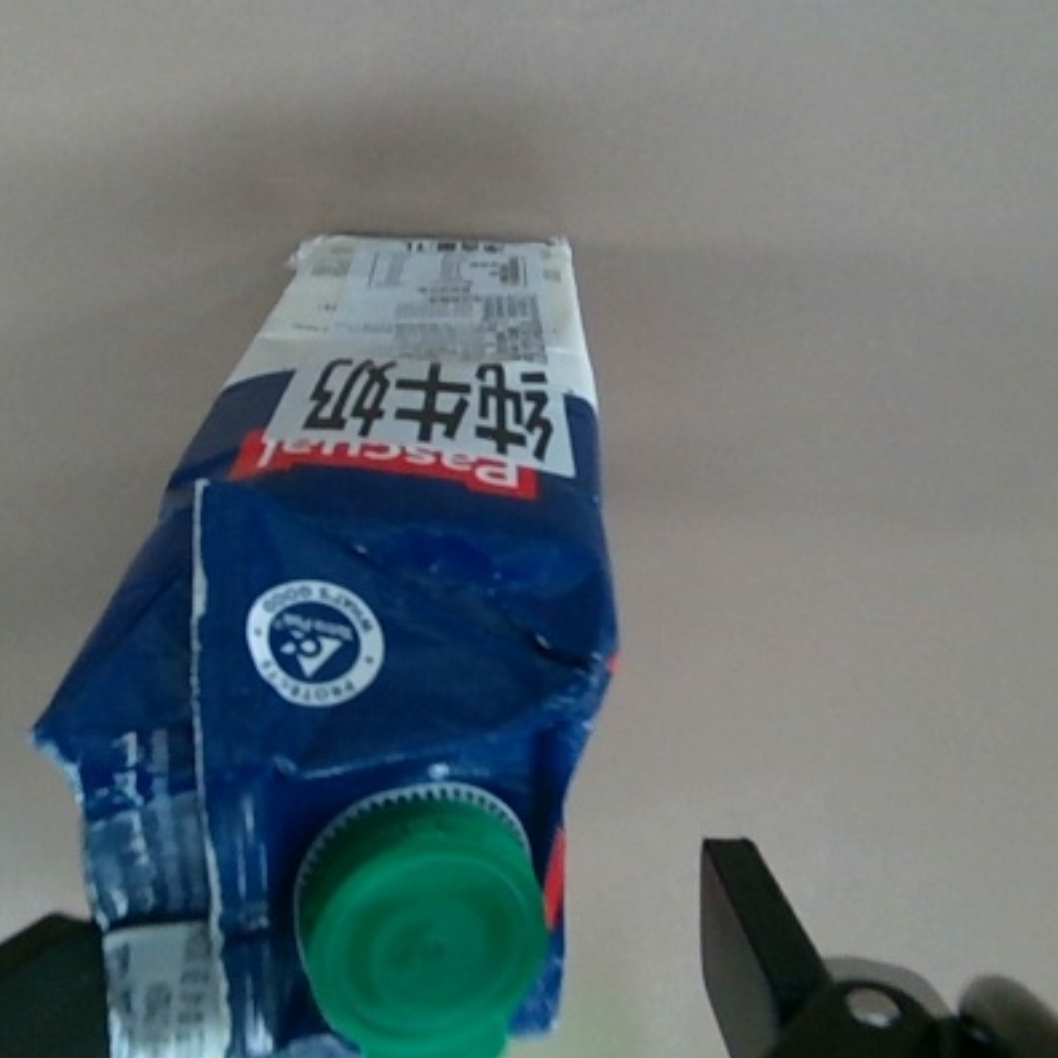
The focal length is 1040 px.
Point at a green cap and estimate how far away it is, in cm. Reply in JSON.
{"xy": [420, 899], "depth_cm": 12.0}
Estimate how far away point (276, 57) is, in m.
0.270
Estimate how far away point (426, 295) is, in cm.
24.6
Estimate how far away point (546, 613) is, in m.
0.135
